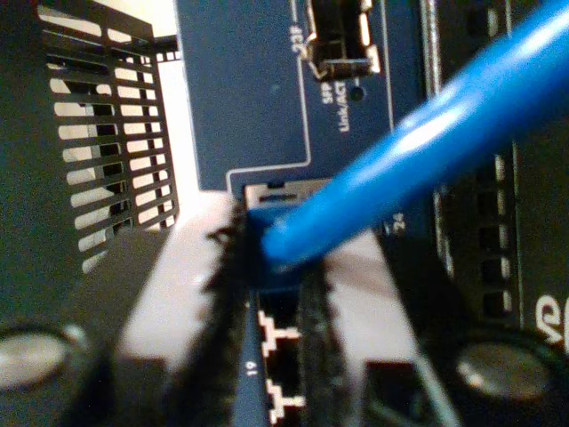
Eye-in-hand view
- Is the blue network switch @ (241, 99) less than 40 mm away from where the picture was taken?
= no
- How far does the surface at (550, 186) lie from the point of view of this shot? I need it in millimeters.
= 91
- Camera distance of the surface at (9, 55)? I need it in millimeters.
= 303
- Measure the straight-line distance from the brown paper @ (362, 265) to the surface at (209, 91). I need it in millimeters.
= no brown paper in this image
